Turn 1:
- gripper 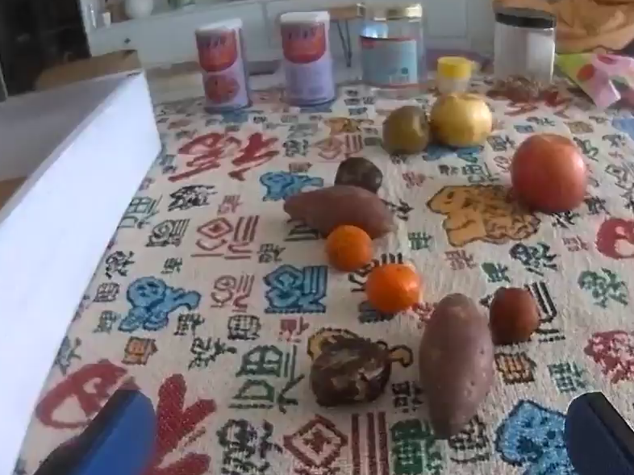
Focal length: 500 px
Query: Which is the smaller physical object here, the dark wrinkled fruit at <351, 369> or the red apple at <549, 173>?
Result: dark wrinkled fruit
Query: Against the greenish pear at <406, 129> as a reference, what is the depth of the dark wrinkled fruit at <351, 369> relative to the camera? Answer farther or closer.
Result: closer
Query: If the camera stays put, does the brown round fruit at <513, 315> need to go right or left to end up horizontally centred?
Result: left
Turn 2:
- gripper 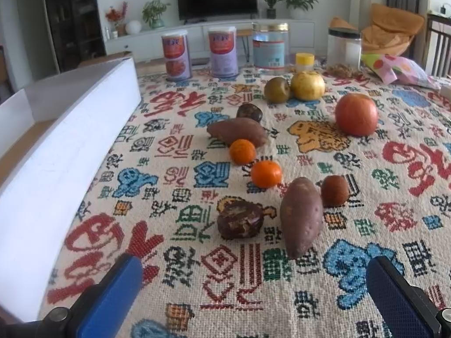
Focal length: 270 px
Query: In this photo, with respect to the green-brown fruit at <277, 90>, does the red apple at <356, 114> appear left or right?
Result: right
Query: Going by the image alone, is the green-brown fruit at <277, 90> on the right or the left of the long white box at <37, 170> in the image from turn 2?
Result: right
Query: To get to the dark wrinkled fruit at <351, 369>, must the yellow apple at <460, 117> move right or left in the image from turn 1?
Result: left
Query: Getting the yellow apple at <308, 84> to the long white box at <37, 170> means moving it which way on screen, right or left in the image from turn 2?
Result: left
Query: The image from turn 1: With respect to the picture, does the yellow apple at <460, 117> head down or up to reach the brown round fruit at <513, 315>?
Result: down
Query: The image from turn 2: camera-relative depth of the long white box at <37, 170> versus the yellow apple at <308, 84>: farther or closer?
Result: closer
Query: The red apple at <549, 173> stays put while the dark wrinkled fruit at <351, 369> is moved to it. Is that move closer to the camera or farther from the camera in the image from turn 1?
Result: farther
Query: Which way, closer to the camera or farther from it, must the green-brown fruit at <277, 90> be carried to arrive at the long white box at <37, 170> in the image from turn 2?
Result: closer
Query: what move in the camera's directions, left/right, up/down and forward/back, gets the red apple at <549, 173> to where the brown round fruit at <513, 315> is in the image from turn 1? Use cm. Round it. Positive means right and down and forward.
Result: -6, 10, -10
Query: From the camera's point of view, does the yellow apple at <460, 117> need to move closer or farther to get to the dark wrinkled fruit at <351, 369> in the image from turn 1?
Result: closer
